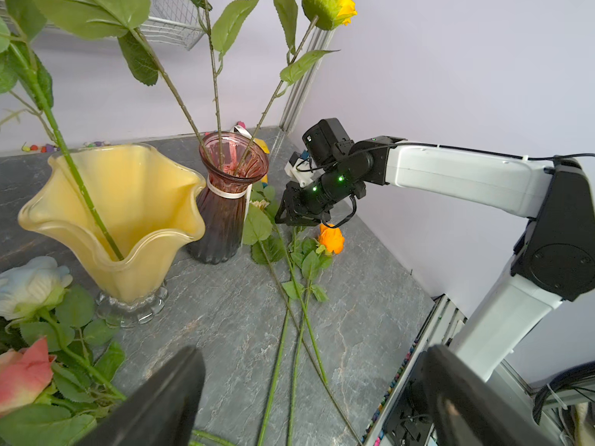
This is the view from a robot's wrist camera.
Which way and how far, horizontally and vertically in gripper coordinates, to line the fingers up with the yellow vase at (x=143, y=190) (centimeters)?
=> left: 20 cm and down: 3 cm
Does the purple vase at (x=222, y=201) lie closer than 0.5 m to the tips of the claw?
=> yes
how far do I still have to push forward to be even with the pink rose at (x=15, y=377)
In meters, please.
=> 0.10 m
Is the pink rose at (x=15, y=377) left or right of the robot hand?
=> left
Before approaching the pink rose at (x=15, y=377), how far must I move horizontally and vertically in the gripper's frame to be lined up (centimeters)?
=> left: 29 cm and down: 17 cm
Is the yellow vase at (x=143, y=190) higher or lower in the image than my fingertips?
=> higher
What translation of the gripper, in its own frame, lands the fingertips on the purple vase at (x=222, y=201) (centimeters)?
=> left: 13 cm, down: 8 cm and forward: 30 cm
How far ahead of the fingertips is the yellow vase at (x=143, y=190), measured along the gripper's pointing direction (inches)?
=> 9 in
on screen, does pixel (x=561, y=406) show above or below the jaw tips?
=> below
